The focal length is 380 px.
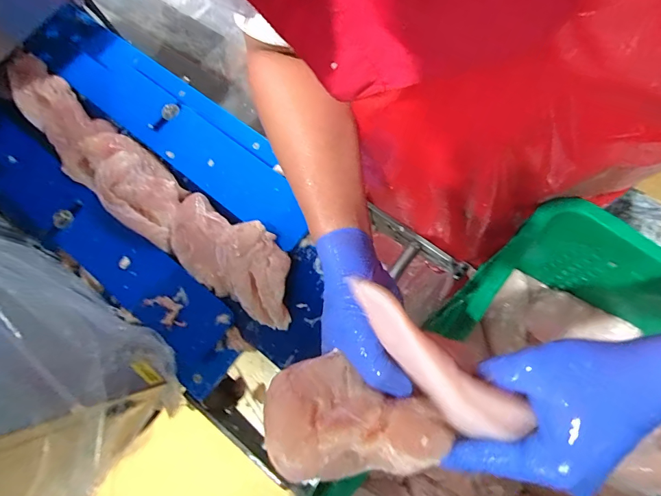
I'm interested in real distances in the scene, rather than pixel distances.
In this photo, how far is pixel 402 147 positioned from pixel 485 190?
9.1 centimetres

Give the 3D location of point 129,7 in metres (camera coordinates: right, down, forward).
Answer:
(-0.876, -1.056, 1.730)

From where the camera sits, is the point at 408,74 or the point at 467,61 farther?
the point at 408,74

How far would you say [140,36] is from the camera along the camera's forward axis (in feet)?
5.541

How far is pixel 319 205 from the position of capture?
1.072ft

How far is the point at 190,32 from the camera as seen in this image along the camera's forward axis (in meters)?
1.681

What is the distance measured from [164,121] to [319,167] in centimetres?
42.9

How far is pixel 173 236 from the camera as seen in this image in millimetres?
559

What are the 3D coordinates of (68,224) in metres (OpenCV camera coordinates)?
(-0.384, -0.034, 0.589)

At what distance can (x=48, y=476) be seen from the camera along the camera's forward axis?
1.193ft

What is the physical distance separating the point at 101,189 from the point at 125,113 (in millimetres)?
171

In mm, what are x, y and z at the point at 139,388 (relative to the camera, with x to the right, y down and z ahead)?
(-219, 162, 457)

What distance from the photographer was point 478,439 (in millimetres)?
226

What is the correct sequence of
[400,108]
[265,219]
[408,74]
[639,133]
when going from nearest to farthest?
[639,133] → [408,74] → [400,108] → [265,219]

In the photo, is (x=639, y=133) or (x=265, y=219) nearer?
(x=639, y=133)

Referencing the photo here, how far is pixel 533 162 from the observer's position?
0.975ft

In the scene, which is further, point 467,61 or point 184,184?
point 184,184

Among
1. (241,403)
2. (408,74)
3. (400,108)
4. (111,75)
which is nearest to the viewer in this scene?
(408,74)

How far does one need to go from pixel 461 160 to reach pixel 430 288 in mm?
279

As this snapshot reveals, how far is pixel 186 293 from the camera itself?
545 mm

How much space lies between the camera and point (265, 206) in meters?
0.569

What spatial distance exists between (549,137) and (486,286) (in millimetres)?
167

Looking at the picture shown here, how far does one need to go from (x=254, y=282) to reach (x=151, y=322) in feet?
0.476
